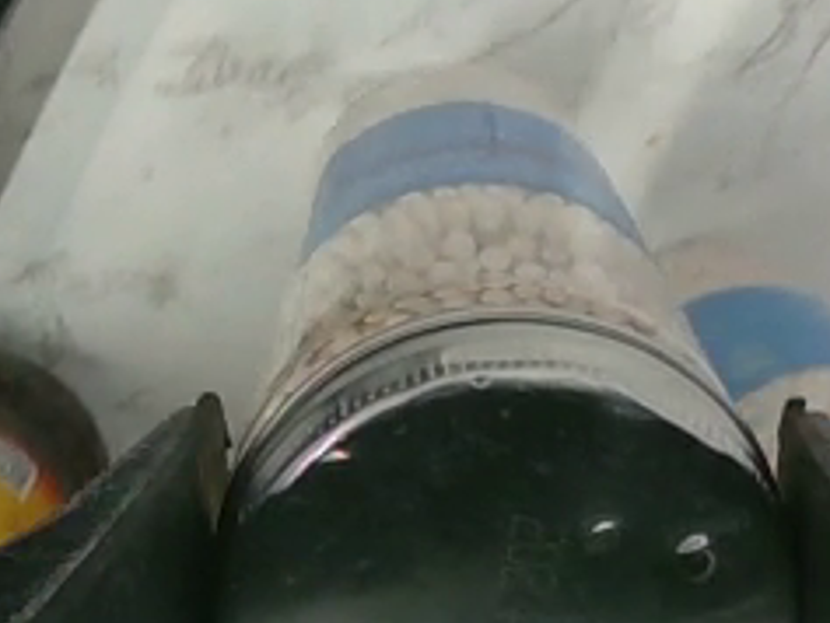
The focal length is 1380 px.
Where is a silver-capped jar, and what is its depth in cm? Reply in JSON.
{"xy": [513, 600], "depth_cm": 12.7}
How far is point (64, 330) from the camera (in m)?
0.322
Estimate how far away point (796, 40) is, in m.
0.327
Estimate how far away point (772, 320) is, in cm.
28.1
